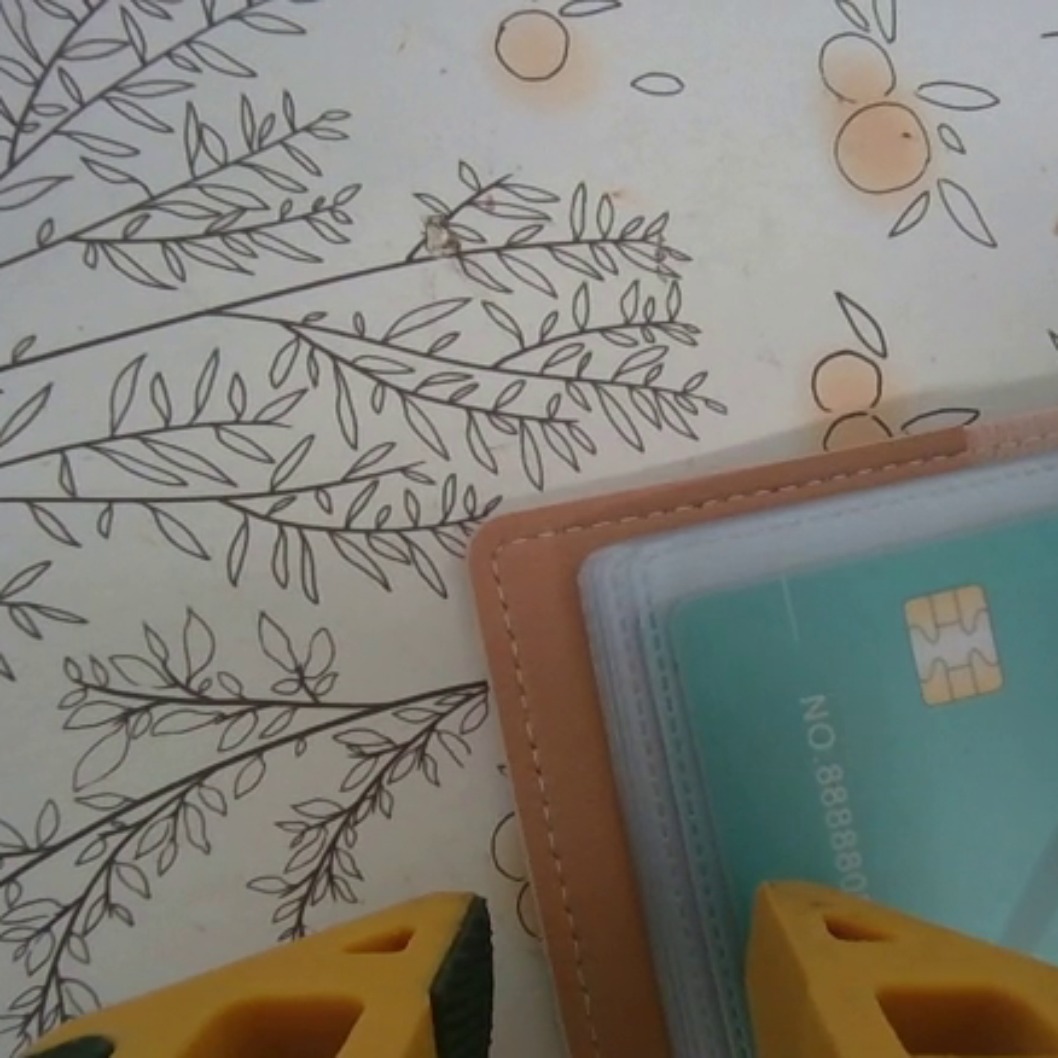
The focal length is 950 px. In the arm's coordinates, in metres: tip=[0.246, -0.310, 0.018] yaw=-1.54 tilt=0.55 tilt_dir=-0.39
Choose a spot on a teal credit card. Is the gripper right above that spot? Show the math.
Teal credit card: at (974, 774)
Going straight down, the gripper lands at: (605, 915)
Offset right in the picture ~ 0.037 m
Offset up in the picture ~ 0.014 m
Picture right, in the arm's axes = (cos(yaw), sin(yaw)) = (cos(-1.54), sin(-1.54)) = (0.031, -1.000)
Picture up, in the arm's axes = (-sin(yaw), cos(yaw)) = (1.000, 0.031)
Move = offset right * picture right + offset up * picture up = 0.037 * (0.031, -1.000) + 0.014 * (1.000, 0.031) = (0.015, -0.037) m
Goal = tip + move = (0.246, -0.310) + (0.015, -0.037) = (0.261, -0.347) m
Length of the move = sqrt(0.015**2 + (-0.037)**2) = 0.040 m
Lined up (within 0.02 m)? 0.040 >= 0.02, so no
